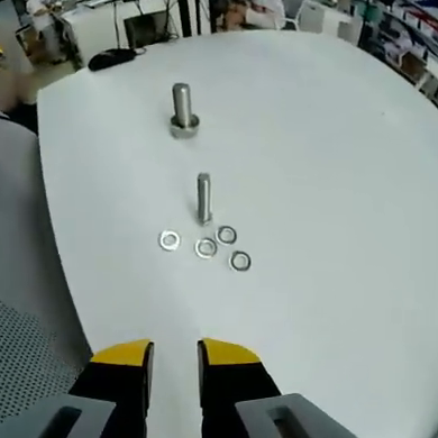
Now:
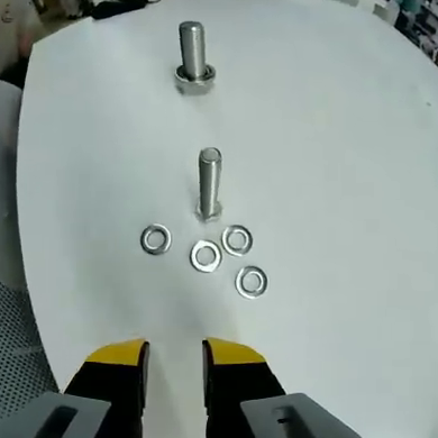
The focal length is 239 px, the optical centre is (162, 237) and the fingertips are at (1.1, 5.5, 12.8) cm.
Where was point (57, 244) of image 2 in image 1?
[90, 250]
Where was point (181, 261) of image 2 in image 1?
[187, 253]
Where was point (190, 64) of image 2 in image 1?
[181, 116]
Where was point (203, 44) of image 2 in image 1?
[190, 99]
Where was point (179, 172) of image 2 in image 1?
[180, 193]
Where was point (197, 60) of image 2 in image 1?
[186, 113]
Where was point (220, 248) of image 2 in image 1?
[215, 242]
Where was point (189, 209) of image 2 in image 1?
[190, 217]
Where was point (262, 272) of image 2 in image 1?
[246, 254]
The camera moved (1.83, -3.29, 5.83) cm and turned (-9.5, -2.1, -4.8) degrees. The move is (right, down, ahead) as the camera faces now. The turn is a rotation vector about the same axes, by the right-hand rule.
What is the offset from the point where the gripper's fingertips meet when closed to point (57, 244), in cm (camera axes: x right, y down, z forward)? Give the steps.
Match in image 1: (90, 250)
Lens distortion: too large to triangulate
Estimated depth ≈ 16.4 cm
Right of the camera ≈ -7.7 cm
Down from the camera ≈ 0.5 cm
Offset = (right, down, depth) − fingertips = (-7.7, 0.5, 16.4) − (1.1, 5.5, 12.8) = (-8.8, -5.0, 3.6) cm
Between the fingers? no
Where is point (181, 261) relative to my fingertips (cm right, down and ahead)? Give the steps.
Match in image 1: (187, 253)
Lens distortion: small
Corrected for the turn = (187, 253) rotated by (9.5, 2.1, 4.8) degrees = (196, 216)
Disparity in y = 216 − 261 = -45 px
Pixels from centre = 216 − 237 = -21 px
Depth = (focal length × move down − pixels from centre × move ahead) ÷ disparity = (239 × (-3.29) − (-21) × 5.83) ÷ (-45) = (-786.31 − (-122.43)) ÷ (-45) = -663.88 ÷ (-45) = 14.8 cm
Right of the camera = (x − centre x) × depth ÷ focal length = (181 − 162) × 14.8 ÷ 239 = 1.2 cm
Down from the camera = (y − centre y) × depth ÷ focal length = (261 − 237) × 14.8 ÷ 239 = 1.5 cm
Offset = (right, down, depth) − fingertips = (1.2, 1.5, 14.8) − (1.1, 5.5, 12.8) = (0.1, -4.0, 2.0) cm
Between the fingers? no
